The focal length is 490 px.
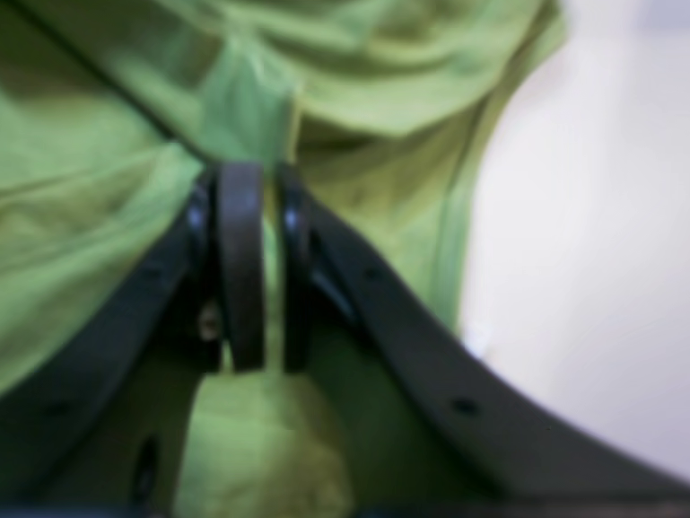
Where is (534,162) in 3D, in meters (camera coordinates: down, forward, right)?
(-0.036, 0.193, 0.068)

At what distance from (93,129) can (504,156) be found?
5.57 inches

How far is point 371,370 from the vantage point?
73 mm

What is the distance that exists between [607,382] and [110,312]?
7.13 inches

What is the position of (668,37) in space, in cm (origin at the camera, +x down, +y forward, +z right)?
(-9.1, 22.0, 13.0)

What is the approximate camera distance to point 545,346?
0.615ft

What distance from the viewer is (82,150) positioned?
13.1 cm

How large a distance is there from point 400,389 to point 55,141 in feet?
0.399

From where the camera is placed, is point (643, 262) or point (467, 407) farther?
point (643, 262)

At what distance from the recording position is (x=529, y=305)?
0.187 meters

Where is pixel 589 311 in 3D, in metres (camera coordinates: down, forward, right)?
(0.018, 0.195, 0.086)

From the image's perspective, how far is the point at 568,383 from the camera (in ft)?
0.620

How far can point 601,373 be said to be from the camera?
0.194m

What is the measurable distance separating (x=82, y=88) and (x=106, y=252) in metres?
0.051

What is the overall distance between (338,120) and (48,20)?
0.294 ft

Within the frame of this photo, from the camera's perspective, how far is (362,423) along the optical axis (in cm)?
8.0

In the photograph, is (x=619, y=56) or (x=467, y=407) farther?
(x=619, y=56)

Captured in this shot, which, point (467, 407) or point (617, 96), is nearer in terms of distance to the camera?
point (467, 407)

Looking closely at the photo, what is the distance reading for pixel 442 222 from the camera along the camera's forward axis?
0.162 m

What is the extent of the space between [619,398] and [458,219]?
0.306ft

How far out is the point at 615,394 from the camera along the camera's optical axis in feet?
0.641

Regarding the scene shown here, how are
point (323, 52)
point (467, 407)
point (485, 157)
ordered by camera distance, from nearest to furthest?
1. point (467, 407)
2. point (323, 52)
3. point (485, 157)

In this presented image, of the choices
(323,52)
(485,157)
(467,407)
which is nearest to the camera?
(467,407)
